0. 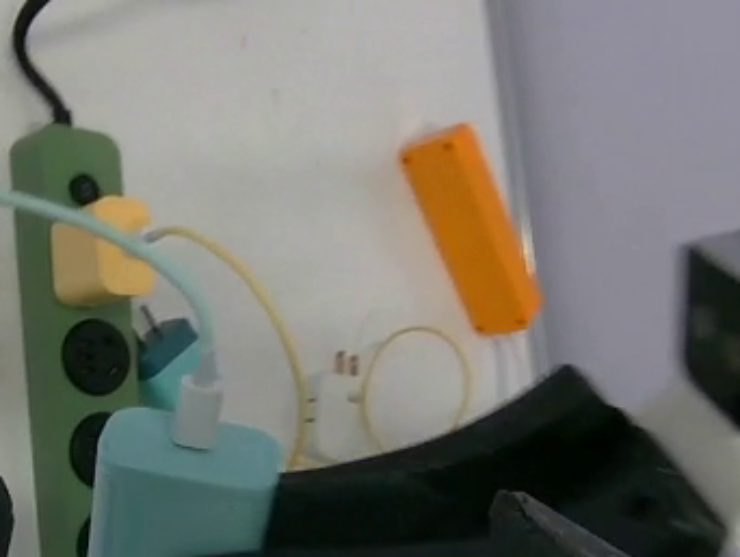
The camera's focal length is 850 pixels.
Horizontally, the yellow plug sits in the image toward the left.
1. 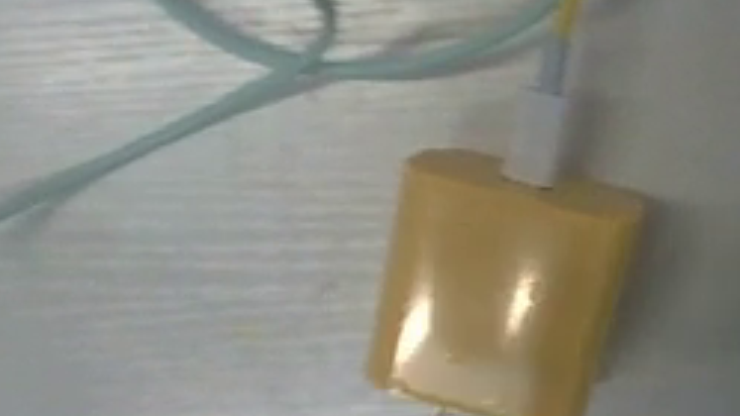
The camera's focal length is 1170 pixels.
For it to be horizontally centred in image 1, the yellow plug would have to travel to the left.
